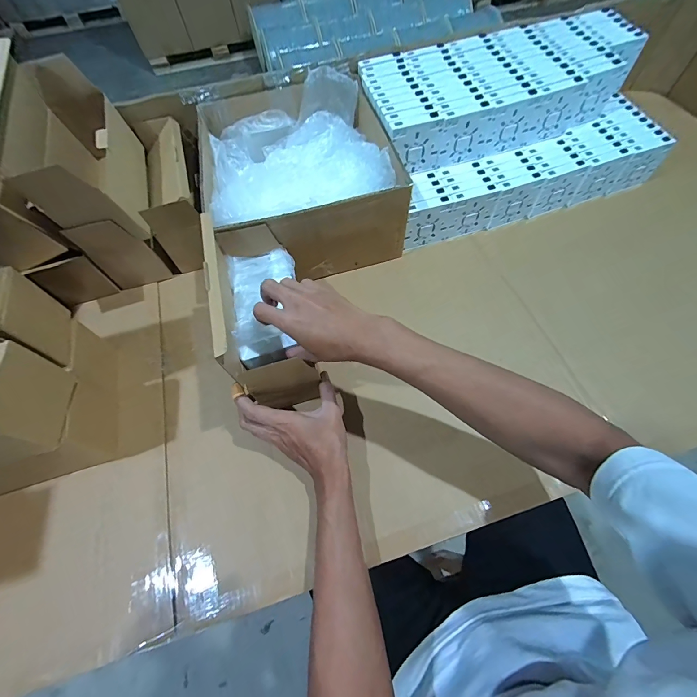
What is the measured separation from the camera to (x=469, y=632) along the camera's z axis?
39.2 cm

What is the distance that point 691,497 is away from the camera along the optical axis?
0.806ft

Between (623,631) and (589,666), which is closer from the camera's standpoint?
(589,666)

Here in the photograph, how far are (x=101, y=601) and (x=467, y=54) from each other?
99.7 cm

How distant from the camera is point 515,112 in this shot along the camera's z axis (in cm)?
55.9

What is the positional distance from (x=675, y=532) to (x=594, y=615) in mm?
266

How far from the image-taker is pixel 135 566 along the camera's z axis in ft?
1.339

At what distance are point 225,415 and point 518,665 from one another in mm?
452

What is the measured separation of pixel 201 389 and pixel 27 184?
0.331 m

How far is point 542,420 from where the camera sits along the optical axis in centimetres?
30.3

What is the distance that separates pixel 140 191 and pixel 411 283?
0.528 m

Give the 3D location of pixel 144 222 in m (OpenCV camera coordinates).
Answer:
(-0.318, -0.196, 0.521)

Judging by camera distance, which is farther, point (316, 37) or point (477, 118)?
point (316, 37)

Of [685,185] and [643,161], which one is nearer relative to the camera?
[643,161]

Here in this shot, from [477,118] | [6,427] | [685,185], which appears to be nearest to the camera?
[6,427]

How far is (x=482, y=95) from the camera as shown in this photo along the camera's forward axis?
1.788ft

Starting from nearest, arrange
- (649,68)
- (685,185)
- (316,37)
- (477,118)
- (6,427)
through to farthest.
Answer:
1. (6,427)
2. (477,118)
3. (649,68)
4. (685,185)
5. (316,37)

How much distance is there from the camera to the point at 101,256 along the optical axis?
0.550 m

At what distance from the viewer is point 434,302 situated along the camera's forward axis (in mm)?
709

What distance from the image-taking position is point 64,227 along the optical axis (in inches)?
19.12

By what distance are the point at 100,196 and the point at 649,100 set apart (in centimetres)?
124.8

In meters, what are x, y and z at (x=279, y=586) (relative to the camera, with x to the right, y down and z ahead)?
(-0.080, 0.279, 0.391)

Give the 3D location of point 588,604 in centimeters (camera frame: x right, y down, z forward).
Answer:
(29.7, 31.7, 41.4)
